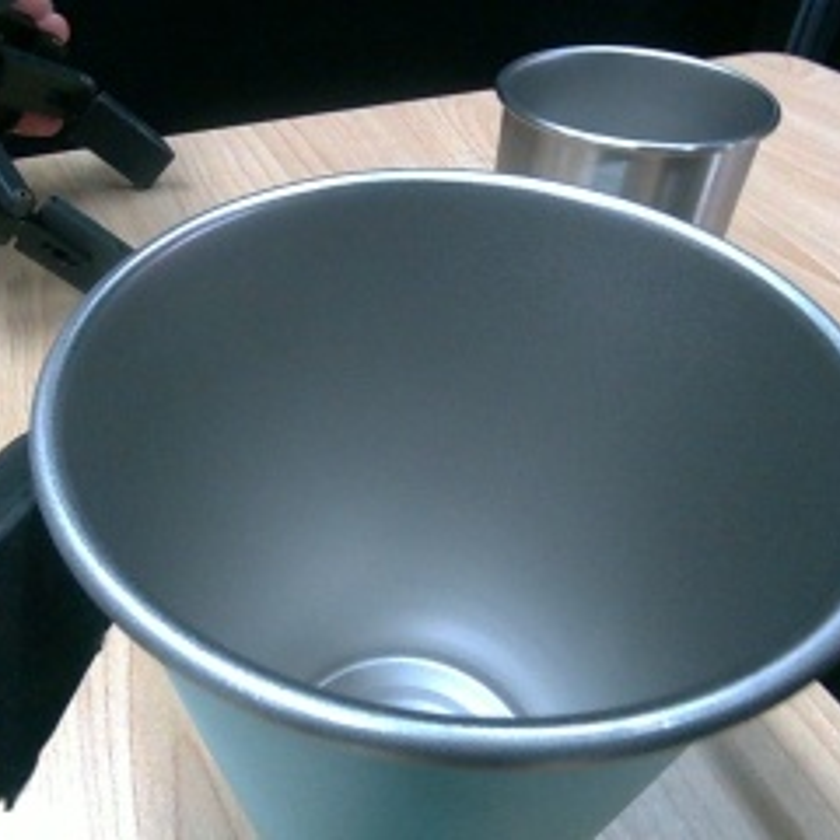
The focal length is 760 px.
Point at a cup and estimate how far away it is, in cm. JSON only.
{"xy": [596, 99], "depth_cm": 24.8}
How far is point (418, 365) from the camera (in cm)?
11.5
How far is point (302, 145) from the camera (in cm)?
39.5
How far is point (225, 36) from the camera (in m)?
1.008
